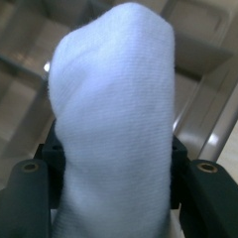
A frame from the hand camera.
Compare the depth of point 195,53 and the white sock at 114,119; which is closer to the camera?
The white sock at 114,119.

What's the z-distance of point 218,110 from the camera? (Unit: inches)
Approx. 5.3 in.

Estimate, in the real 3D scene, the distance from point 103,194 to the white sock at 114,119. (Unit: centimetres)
Approx. 2.6 cm.

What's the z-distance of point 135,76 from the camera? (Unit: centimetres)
Approx. 6.9 cm.

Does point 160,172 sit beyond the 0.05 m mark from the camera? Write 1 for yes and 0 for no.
1

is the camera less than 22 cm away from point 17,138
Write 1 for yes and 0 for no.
1

